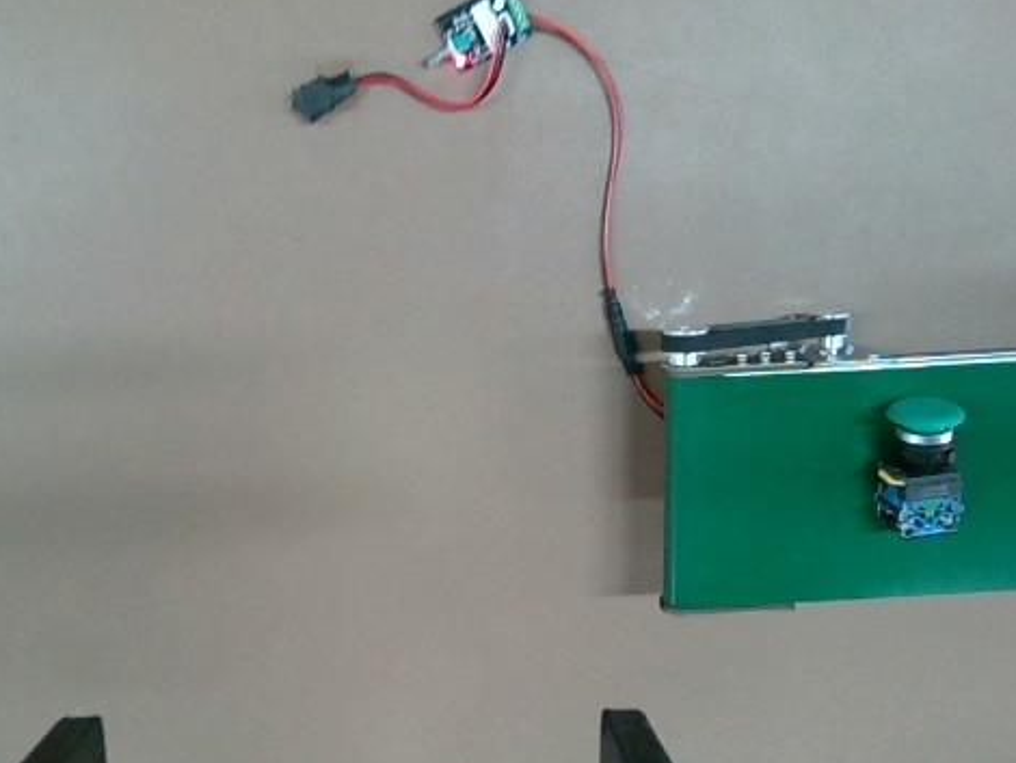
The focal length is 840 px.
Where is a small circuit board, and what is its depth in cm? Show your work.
Location: (487, 18)
Opposite edges: (435, 53), (521, 7)
Size in pixels = √((521 − 435)² + (53 − 7)²) = 98 px
True size ≈ 5.7 cm
Distance from the camera = focal length × true size ÷ size in pixels = 840 × 5.7 ÷ 98 = 48.9 cm
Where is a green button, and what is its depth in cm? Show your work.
Location: (915, 416)
Opposite edges: (887, 417), (965, 417)
Size in pixels = 965 − 887 = 78 px
True size ≈ 4.2 cm
Distance from the camera = focal length × true size ÷ size in pixels = 840 × 4.2 ÷ 78 = 45.2 cm
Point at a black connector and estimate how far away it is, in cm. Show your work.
Location: (314, 98)
Opposite edges: (295, 109), (353, 80)
Size in pixels = √((353 − 295)² + (109 − 80)²) = 65 px
True size ≈ 3.9 cm
Distance from the camera = focal length × true size ÷ size in pixels = 840 × 3.9 ÷ 65 = 50.4 cm
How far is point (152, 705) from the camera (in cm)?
61.8
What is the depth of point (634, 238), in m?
0.536
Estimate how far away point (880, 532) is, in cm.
50.7
